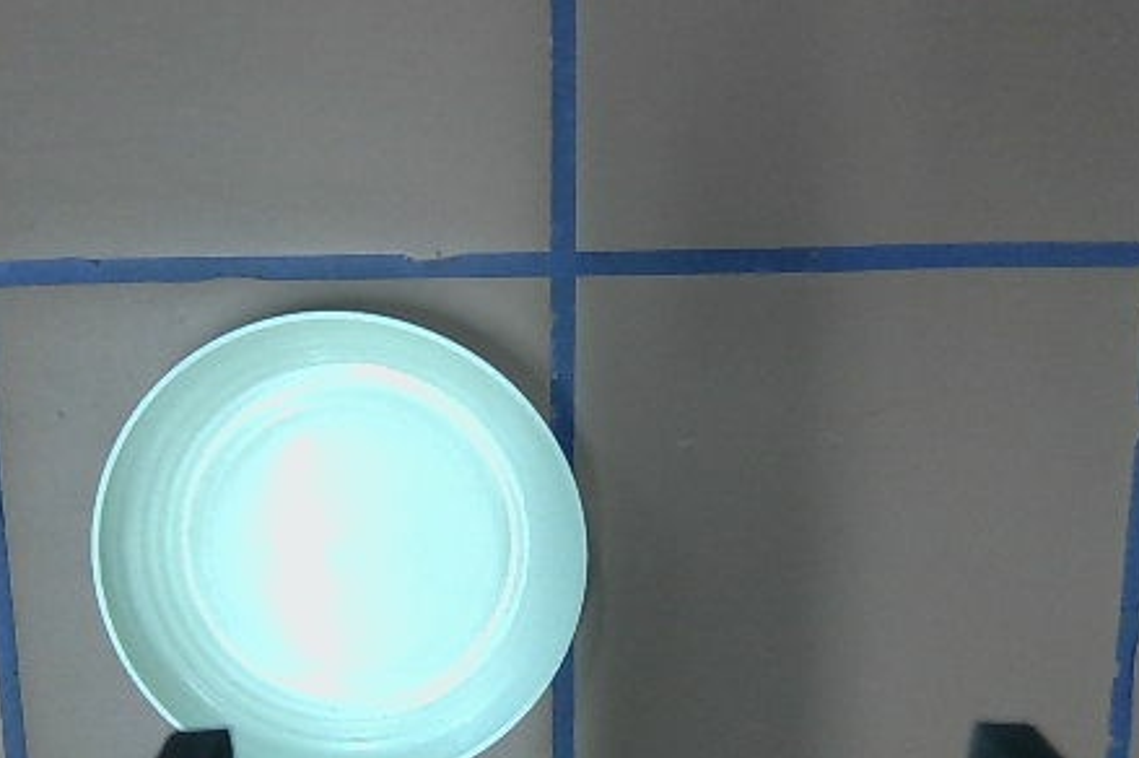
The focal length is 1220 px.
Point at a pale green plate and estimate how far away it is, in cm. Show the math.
Position in the image: (341, 549)
Opposite edges: (131, 416), (548, 685)
Span in the image = sqrt((548 - 131)^2 + (685 - 416)^2) = 496 px
Physical span ≈ 19.7 cm
Depth = focal length * physical span / span in the image = 1220 * 19.7 / 496 = 48.5 cm
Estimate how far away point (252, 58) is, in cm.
46.6
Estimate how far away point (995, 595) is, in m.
0.51
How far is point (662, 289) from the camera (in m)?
0.48
